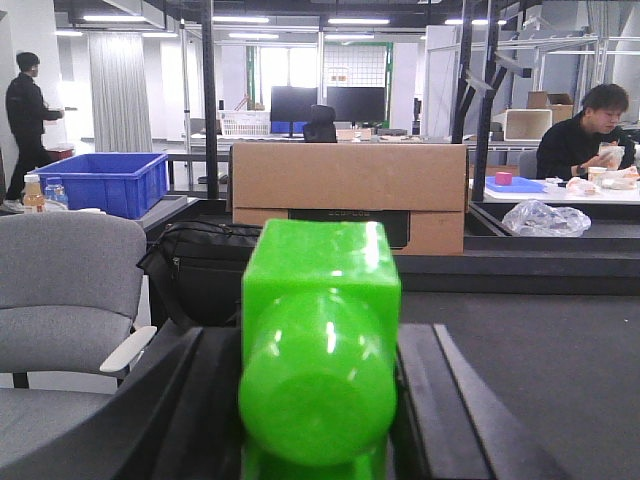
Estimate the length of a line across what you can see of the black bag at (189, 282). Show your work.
Physical size ≈ 17.4 cm
Edge pixels: (179, 324), (206, 221)
Size in the image = √((206 − 179)² + (324 − 221)²) = 106 px
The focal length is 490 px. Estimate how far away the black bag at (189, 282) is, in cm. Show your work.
Distance from the camera = focal length × physical size / size in the image = 490 × 17.4 / 106 = 80.4 cm
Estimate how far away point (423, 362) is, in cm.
9.0
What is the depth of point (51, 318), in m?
1.196
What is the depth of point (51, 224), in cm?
120.9
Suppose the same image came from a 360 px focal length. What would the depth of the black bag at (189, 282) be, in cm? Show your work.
Distance from the camera = focal length × physical size / size in the image = 360 × 17.4 / 106 = 59.1 cm
